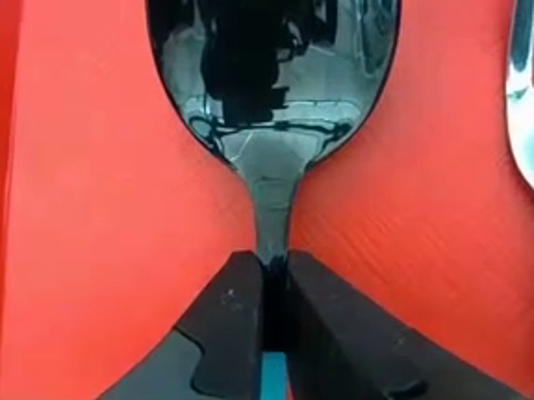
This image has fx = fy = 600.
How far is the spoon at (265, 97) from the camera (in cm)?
10.1
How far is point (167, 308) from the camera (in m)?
0.12
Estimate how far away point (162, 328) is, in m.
0.12
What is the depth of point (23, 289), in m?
0.12
